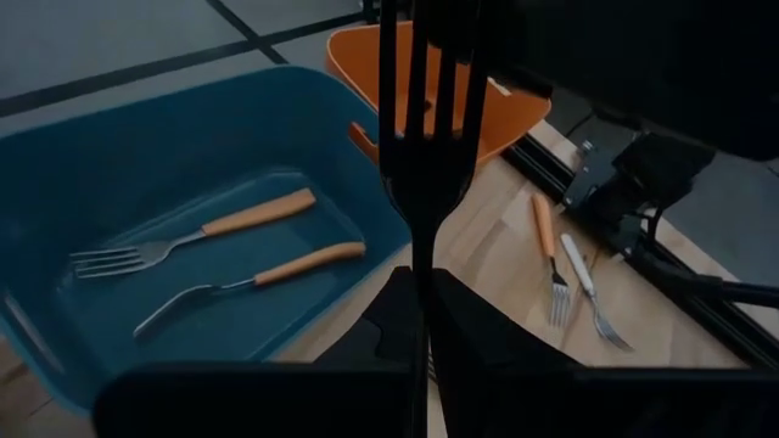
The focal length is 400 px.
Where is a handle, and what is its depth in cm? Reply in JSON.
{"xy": [290, 205], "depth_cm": 38.7}
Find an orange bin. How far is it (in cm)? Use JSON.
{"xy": [515, 108], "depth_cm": 52.9}
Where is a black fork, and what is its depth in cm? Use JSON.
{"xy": [426, 163], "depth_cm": 10.0}
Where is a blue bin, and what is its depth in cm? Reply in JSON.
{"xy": [123, 175], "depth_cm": 28.3}
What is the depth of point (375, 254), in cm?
38.9
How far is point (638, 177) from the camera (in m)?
0.503
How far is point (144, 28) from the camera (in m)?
1.639
